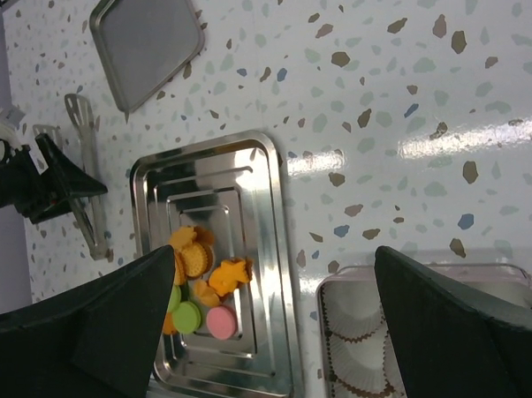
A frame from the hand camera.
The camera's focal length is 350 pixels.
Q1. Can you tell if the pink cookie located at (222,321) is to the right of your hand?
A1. no

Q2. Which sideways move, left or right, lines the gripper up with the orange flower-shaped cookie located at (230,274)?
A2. left

